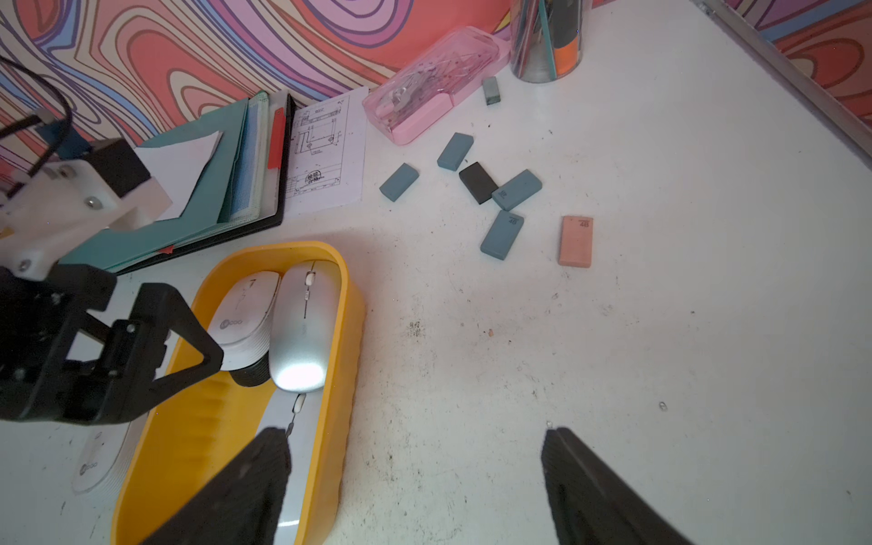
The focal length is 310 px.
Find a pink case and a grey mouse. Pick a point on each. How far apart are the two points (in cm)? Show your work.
Pink case: pixel (440, 78), depth ≈ 42.3 cm
Grey mouse: pixel (307, 299), depth ≈ 26.9 cm
Gap across the image ≈ 30.2 cm
Depth gap = 42.3 - 26.9 = 15.4 cm
Straight-line distance = √(gap across the image² + depth gap²) = √(30.2² + 15.4²) = 33.9 cm
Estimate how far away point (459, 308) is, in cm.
29.5
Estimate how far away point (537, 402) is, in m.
0.245
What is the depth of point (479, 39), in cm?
43.1
